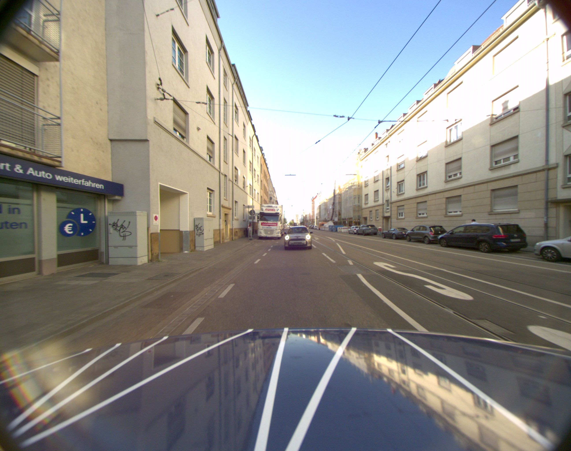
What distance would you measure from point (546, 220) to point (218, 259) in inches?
723

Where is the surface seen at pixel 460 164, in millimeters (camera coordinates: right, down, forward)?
(15205, -5481, 17489)

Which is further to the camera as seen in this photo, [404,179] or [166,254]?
[404,179]

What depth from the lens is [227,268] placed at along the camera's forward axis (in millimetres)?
7791

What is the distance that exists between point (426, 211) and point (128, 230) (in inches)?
1006

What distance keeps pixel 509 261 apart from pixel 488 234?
112 inches

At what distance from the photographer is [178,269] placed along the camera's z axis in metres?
7.17

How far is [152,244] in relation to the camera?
299 inches

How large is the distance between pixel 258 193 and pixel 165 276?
96.7 ft

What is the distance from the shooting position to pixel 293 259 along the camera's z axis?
9.50 metres

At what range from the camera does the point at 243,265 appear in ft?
27.8

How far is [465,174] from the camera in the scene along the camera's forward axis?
16.8 metres

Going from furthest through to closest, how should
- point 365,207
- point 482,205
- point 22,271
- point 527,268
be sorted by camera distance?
1. point 365,207
2. point 482,205
3. point 527,268
4. point 22,271

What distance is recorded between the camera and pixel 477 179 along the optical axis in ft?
51.7

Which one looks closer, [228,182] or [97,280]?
[97,280]

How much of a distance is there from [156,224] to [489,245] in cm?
1655

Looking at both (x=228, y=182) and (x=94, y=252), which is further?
(x=228, y=182)

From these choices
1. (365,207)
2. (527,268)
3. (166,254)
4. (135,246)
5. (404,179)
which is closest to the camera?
(135,246)

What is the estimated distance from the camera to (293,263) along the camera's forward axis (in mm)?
8702

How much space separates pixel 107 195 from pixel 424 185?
87.5ft

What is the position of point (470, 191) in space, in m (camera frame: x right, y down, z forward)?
(14.98, -2.99, 16.32)

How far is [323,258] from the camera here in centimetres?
938

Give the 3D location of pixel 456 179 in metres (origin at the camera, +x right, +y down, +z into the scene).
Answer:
(14.94, -4.25, 17.59)
